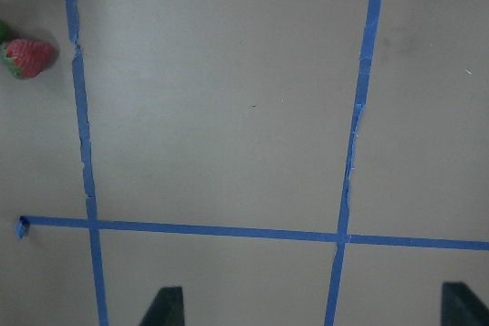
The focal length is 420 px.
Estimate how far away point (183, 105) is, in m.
0.372
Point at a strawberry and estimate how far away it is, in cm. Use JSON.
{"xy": [27, 57], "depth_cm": 33.8}
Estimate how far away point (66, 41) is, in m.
0.354
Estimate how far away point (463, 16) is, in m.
0.344
